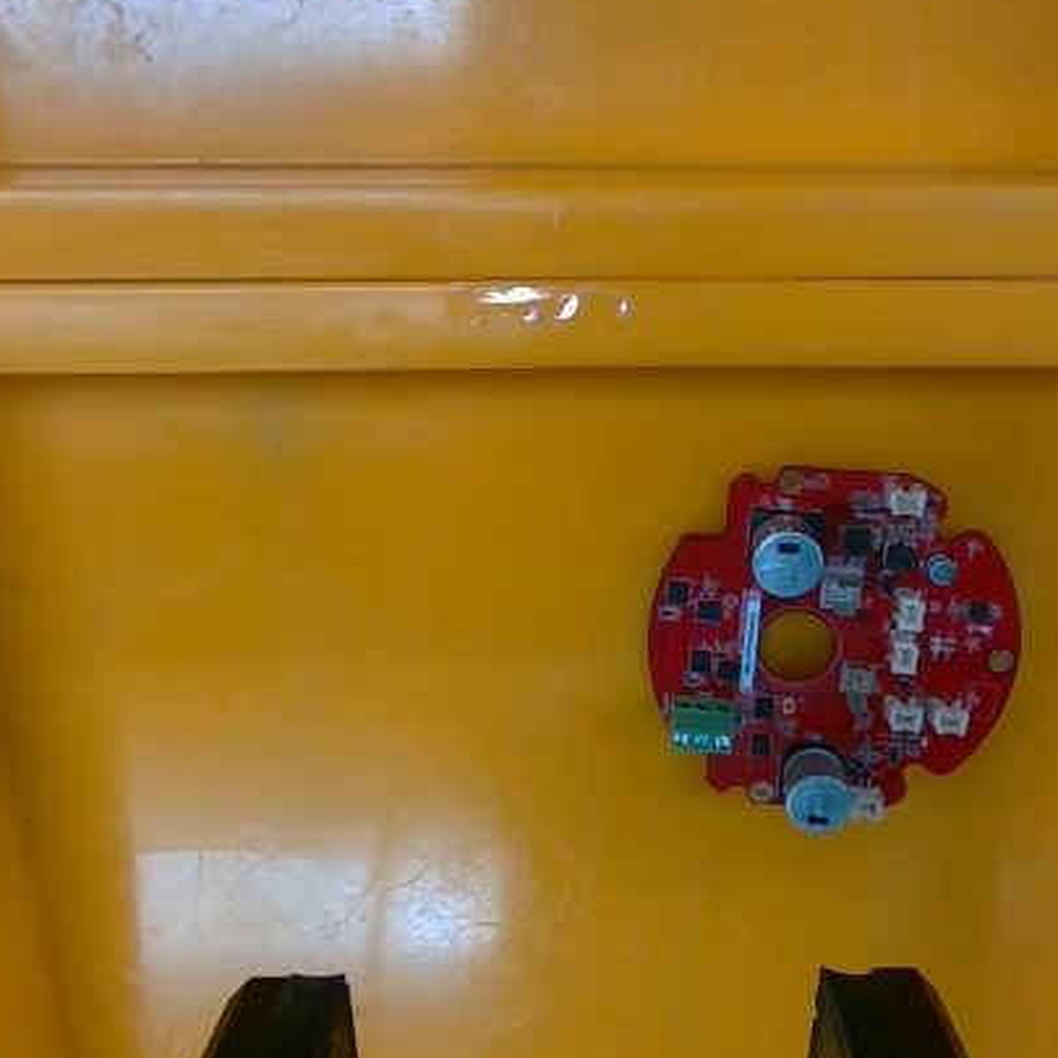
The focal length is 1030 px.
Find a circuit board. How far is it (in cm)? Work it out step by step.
Location: (923, 641)
Opposite edges: (706, 764), (942, 528)
Apparent span = √((942 - 706)² + (764 - 528)²) = 334 px
Actual span ≈ 8.6 cm
Depth = focal length · actual span / apparent span = 1030 · 8.6 / 334 = 26.5 cm
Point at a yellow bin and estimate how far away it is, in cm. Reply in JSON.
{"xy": [380, 236], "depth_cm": 17.1}
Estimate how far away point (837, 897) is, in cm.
29.1
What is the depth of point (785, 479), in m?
0.25
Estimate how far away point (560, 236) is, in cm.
17.3
